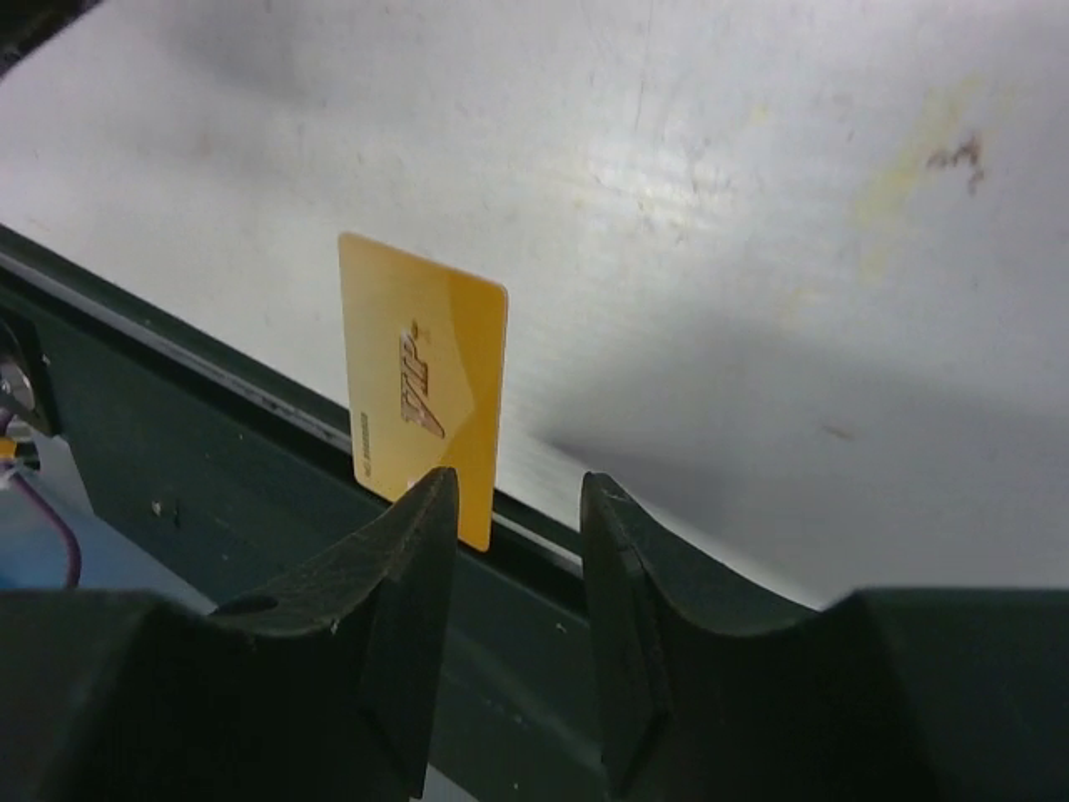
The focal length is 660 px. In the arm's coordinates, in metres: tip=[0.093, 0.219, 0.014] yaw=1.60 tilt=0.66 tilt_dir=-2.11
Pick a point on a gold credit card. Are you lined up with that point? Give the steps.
Gold credit card: pixel (425, 321)
Where the gripper would land, going straight down: (557, 445)
Error right in the picture ≈ -0.040 m
Error up in the picture ≈ 0.023 m
Picture right, in the arm's axes = (cos(yaw), sin(yaw)) = (cos(1.60), sin(1.60)) = (-0.029, 1.000)
Picture up, in the arm's axes = (-sin(yaw), cos(yaw)) = (-1.000, -0.029)
Move = error right * picture right + error up * picture up = -0.040 * (-0.029, 1.000) + 0.023 * (-1.000, -0.029) = (-0.022, -0.041) m
Target = tip + move = (0.093, 0.219) + (-0.022, -0.041) = (0.071, 0.178) m
Length of the move = sqrt((-0.022)^2 + (-0.041)^2) = 0.047 m
Lined up (within 0.02 m)? 0.047 >= 0.02, so no
